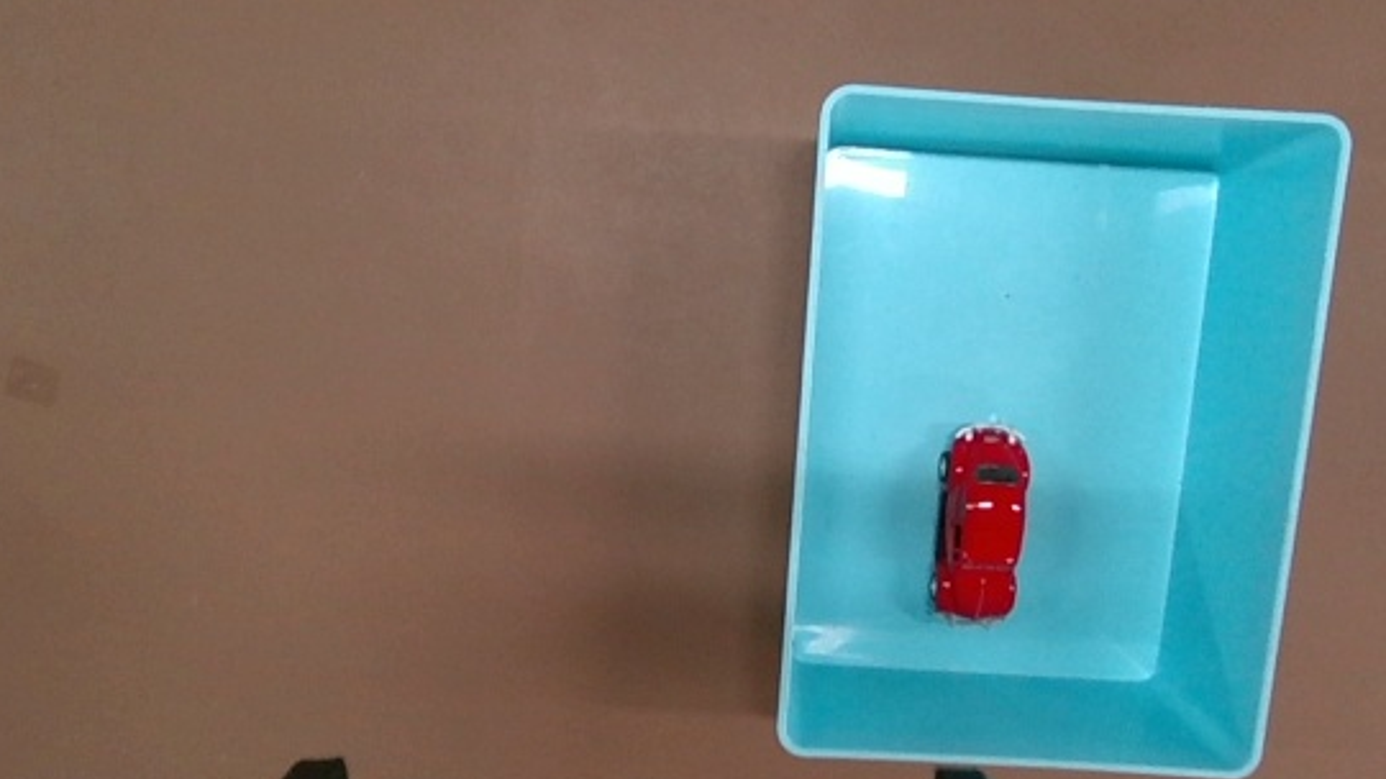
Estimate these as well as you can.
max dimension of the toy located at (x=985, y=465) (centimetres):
11
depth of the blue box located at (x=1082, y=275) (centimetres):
55
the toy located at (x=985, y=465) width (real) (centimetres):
4
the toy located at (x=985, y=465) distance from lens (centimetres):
53
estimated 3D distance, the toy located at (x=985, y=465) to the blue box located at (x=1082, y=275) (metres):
0.12
